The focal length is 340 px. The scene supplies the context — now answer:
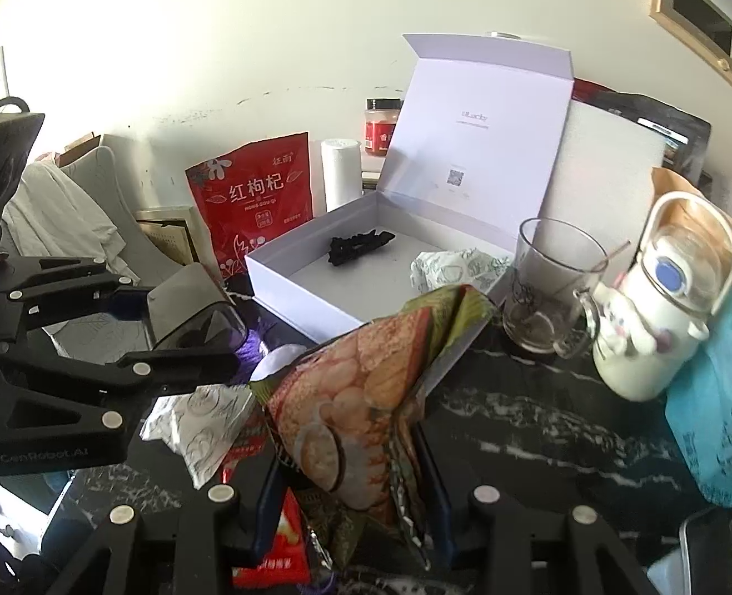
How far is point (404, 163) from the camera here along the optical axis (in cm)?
44.5

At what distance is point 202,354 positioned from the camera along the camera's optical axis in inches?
5.18

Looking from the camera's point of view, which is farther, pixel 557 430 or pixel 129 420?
pixel 557 430

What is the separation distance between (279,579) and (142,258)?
3.053 feet

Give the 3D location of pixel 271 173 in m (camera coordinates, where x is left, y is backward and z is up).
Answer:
(0.110, -0.377, 0.150)

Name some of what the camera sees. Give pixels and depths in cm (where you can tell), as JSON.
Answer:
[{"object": "white kettle", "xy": [653, 320]}, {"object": "green snack bag", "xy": [354, 397], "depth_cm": 7.9}]

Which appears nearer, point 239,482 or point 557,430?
point 239,482

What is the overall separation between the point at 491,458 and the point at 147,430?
28.1 centimetres

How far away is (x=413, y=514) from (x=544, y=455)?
20.7 cm

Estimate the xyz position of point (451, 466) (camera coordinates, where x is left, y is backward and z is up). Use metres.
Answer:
(-0.023, -0.080, -0.044)

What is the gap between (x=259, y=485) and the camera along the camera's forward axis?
0.07 m

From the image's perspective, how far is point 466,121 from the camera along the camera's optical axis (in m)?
0.39

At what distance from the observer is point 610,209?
0.30 meters

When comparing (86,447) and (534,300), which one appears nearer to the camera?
(86,447)

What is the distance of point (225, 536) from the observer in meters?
0.06

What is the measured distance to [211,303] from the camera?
135 mm

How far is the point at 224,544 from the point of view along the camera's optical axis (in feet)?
0.18

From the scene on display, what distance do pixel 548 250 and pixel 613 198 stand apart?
11.4 cm
